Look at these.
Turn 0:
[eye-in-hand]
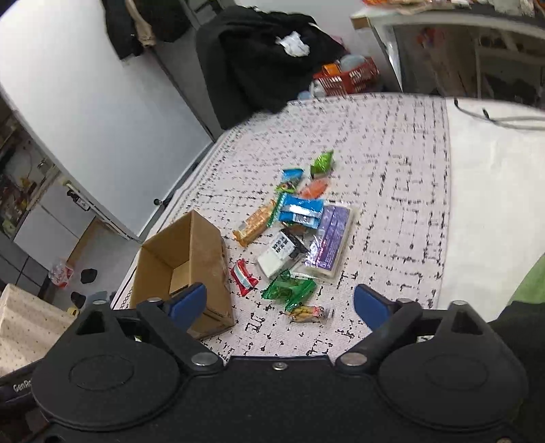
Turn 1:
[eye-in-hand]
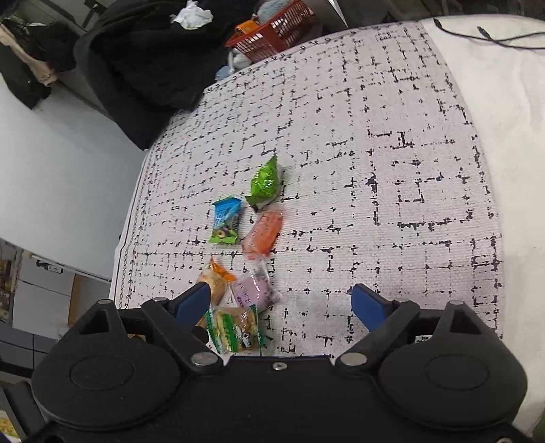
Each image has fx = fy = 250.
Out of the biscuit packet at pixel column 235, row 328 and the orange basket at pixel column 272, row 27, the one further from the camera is the orange basket.
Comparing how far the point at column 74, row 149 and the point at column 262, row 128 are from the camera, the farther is the point at column 74, row 149.
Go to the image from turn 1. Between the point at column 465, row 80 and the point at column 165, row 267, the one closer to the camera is the point at column 465, row 80.
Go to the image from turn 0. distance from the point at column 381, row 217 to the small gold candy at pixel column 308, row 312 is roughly 0.174 m
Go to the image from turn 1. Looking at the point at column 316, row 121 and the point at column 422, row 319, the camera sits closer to the point at column 422, row 319.
